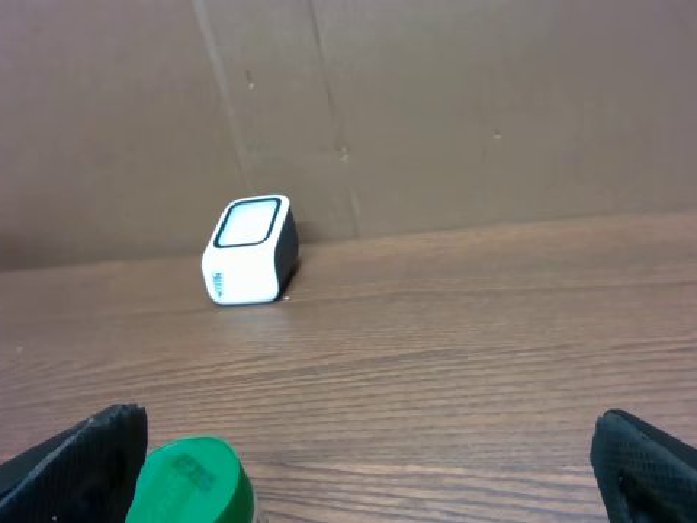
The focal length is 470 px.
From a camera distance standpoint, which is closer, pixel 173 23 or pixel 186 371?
pixel 186 371

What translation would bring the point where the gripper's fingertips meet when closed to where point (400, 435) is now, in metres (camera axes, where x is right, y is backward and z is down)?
(0.032, -0.234, 0.087)

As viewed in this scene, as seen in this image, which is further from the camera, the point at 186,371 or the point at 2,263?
the point at 2,263

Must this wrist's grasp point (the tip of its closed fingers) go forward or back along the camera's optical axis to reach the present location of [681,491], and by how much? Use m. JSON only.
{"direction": "back", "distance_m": 0.029}

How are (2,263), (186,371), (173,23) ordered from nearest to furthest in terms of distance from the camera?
(186,371), (173,23), (2,263)

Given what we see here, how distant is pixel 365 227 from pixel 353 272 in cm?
10.5

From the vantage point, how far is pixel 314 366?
1.376 ft

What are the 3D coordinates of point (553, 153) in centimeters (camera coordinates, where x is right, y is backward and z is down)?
(24.6, -54.9, -12.9)

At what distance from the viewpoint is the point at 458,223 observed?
617mm

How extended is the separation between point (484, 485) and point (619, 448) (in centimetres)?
22.3

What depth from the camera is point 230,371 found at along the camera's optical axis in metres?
0.44

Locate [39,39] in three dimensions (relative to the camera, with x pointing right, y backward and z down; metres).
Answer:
(-0.416, -0.649, -0.300)

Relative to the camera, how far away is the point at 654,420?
0.958 ft

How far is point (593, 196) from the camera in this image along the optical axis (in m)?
0.56

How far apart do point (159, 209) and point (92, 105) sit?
167mm

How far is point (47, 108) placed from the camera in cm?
69.4

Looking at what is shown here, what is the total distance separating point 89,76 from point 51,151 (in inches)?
5.79

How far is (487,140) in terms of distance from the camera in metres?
0.56

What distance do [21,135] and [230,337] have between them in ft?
1.69

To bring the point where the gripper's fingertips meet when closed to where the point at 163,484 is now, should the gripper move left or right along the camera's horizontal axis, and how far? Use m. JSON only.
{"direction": "left", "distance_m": 0.092}

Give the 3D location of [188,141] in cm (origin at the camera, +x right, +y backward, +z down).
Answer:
(-22.1, -66.1, -16.6)

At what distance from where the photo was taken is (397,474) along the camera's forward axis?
30.1 centimetres

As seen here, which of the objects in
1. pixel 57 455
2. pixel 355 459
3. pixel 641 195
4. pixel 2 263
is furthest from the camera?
pixel 2 263

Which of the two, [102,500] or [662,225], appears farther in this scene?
[662,225]

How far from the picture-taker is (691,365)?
1.066ft

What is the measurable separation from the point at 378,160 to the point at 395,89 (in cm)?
9.0

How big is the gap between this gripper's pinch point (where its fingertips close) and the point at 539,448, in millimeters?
246
